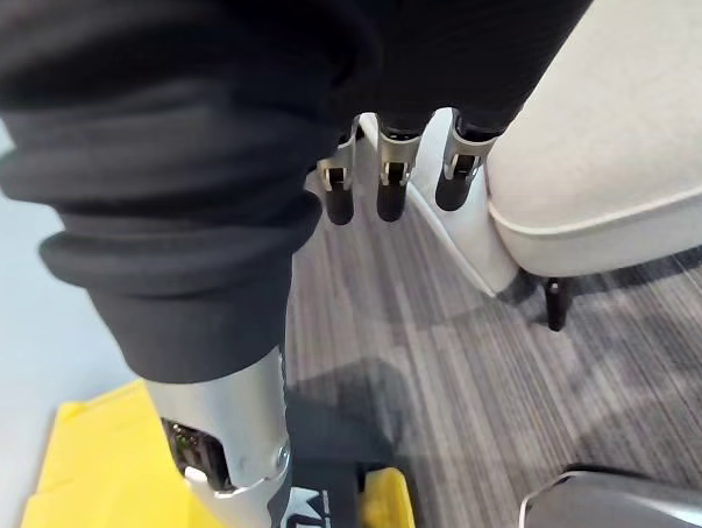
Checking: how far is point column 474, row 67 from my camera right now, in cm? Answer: around 6.4 cm
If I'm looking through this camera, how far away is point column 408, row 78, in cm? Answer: around 6.5 cm
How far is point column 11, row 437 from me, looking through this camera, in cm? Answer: around 40.5 cm
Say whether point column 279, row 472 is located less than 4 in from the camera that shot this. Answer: yes
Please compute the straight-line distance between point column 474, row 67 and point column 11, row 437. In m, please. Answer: around 0.608 m
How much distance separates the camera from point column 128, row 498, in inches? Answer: around 10.8 in
